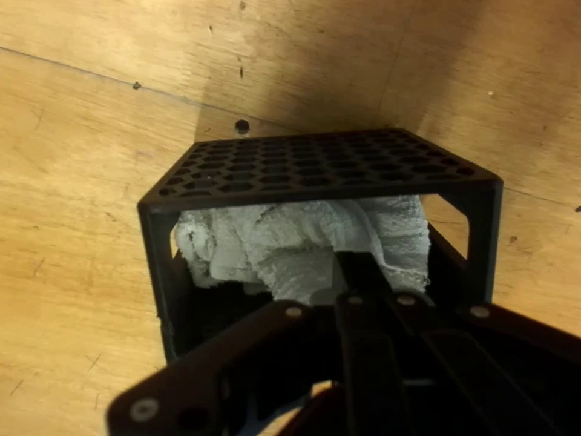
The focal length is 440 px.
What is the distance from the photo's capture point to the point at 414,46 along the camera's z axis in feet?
0.89

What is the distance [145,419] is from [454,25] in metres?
0.27

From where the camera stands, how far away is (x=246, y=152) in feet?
0.80

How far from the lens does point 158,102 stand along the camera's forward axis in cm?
27.5

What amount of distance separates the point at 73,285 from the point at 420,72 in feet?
0.91

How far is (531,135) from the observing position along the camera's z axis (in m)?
0.29

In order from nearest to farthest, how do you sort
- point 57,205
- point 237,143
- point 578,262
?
1. point 237,143
2. point 57,205
3. point 578,262

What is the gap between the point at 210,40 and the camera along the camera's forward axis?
0.27 meters

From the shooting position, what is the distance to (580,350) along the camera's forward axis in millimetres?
106

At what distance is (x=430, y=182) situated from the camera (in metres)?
0.17

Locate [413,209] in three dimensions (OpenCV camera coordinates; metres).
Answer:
(0.057, -0.004, 0.208)

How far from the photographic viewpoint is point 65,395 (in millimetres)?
346

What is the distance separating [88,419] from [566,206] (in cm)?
39.5

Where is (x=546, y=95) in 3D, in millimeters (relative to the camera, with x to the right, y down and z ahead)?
(160, -77, 285)

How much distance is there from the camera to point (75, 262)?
30.9cm

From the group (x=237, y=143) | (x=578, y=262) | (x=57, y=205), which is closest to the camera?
(x=237, y=143)

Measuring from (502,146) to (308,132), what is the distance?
12.7cm

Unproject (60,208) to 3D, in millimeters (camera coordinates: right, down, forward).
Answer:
(-156, -7, 295)

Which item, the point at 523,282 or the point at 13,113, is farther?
the point at 523,282

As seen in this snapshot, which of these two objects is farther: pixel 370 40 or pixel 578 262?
pixel 578 262

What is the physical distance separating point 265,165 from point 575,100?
0.699ft

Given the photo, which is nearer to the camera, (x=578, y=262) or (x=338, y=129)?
(x=338, y=129)

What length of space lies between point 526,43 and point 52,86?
0.950 feet
